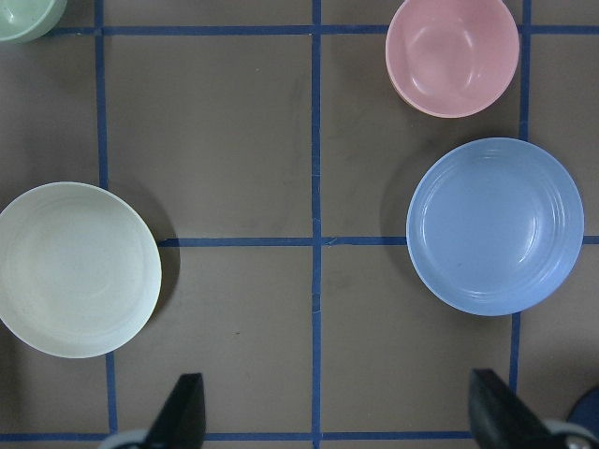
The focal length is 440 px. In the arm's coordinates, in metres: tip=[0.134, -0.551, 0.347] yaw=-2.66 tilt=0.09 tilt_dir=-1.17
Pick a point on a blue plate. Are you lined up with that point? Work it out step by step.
Blue plate: at (496, 229)
Going straight down, the gripper lands at: (311, 266)
Offset right in the image ~ 0.218 m
Offset up in the image ~ 0.039 m
Image right, in the arm's axes = (cos(yaw), sin(yaw)) = (cos(-2.66), sin(-2.66)) = (-0.886, -0.463)
Image up, in the arm's axes = (-sin(yaw), cos(yaw)) = (0.463, -0.886)
Move = offset right * image right + offset up * image up = 0.218 * (-0.886, -0.463) + 0.039 * (0.463, -0.886) = (-0.175, -0.135) m
New position = tip + move = (0.134, -0.551) + (-0.175, -0.135) = (-0.041, -0.686) m
Length of the move = sqrt((-0.175)**2 + (-0.135)**2) = 0.221 m
Lined up (within 0.02 m)? 0.221 >= 0.02, so no
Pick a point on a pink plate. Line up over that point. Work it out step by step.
Pink plate: at (452, 50)
Going straight down, the gripper lands at: (311, 266)
Offset right in the image ~ 0.164 m
Offset up in the image ~ 0.239 m
Image right, in the arm's axes = (cos(yaw), sin(yaw)) = (cos(-2.66), sin(-2.66)) = (-0.886, -0.463)
Image up, in the arm's axes = (-sin(yaw), cos(yaw)) = (0.463, -0.886)
Move = offset right * image right + offset up * image up = 0.164 * (-0.886, -0.463) + 0.239 * (0.463, -0.886) = (-0.035, -0.288) m
New position = tip + move = (0.134, -0.551) + (-0.035, -0.288) = (0.099, -0.839) m
Length of the move = sqrt((-0.035)**2 + (-0.288)**2) = 0.290 m
Already lined up (within 0.02 m)? 0.290 >= 0.02, so no
